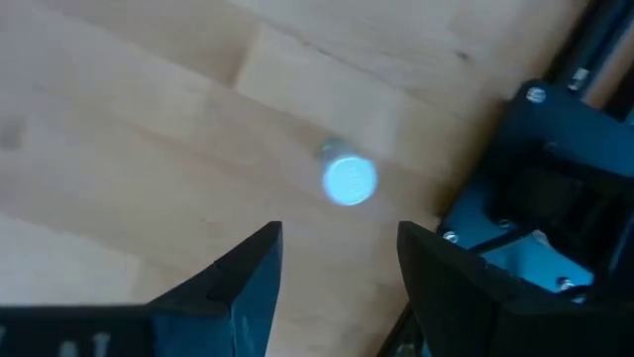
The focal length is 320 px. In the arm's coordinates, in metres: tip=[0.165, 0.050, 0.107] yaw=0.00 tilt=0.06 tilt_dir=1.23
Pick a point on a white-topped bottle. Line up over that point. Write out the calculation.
White-topped bottle: pixel (349, 180)
Going straight down, the gripper lands at: (334, 181)
Error right in the image ~ 0.007 m
Error up in the image ~ 0.000 m
Image right, in the arm's axes = (cos(yaw), sin(yaw)) = (cos(0.00), sin(0.00)) = (1.000, 0.000)
Image up, in the arm's axes = (-sin(yaw), cos(yaw)) = (0.000, 1.000)
Move = error right * image right + error up * image up = 0.007 * (1.000, 0.000) + 0.000 * (0.000, 1.000) = (0.007, 0.000) m
Goal = tip + move = (0.165, 0.050) + (0.007, 0.000) = (0.172, 0.050) m
Distance to move = sqrt(0.007**2 + 0.000**2) = 0.007 m
Lined up before moving (within 0.02 m)? 0.007 < 0.02, so yes
